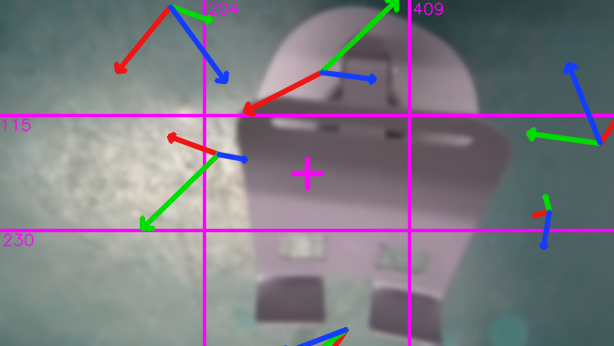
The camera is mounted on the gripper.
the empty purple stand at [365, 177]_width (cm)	6
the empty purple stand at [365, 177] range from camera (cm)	12
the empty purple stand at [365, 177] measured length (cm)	10
